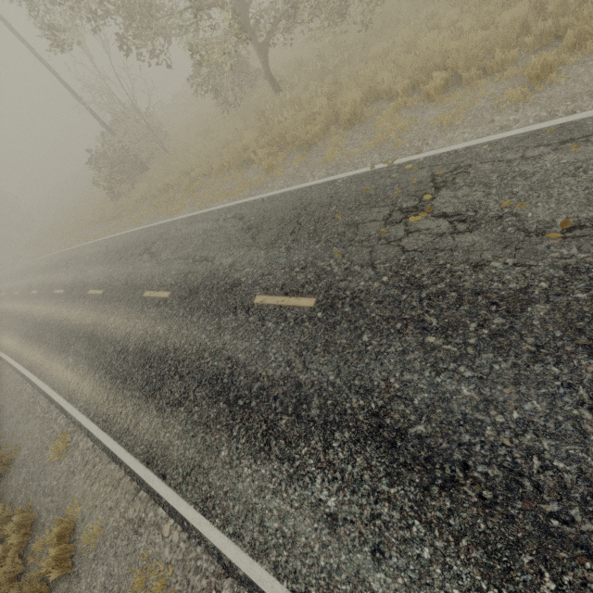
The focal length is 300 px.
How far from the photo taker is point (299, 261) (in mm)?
6047

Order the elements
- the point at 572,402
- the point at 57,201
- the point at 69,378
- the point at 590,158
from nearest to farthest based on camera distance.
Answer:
the point at 572,402 < the point at 590,158 < the point at 69,378 < the point at 57,201

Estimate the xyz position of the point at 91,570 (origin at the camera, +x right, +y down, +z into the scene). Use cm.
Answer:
(-346, 461, 499)

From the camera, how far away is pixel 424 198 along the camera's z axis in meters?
5.19

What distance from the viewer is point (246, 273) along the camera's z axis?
684 centimetres

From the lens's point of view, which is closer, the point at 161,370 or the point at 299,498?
the point at 299,498

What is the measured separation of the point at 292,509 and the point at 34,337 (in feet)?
48.8

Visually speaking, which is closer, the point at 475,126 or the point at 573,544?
the point at 573,544

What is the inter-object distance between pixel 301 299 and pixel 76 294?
12.4 m

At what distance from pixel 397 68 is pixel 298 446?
35.6 ft

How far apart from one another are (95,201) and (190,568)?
28146mm

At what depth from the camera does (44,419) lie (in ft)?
29.1

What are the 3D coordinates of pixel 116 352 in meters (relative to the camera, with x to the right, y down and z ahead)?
(-4.98, 1.55, 8.20)

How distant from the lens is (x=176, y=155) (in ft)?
59.5

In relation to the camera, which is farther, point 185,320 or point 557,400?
point 185,320

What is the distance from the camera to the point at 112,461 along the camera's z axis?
6.13 m

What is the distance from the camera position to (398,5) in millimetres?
11047

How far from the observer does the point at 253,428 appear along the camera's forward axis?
14.8 ft

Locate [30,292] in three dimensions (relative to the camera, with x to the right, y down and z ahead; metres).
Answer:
(-16.71, -0.26, 18.59)

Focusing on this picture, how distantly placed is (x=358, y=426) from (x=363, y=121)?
815cm

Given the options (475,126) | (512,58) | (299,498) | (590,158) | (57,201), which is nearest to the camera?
(299,498)
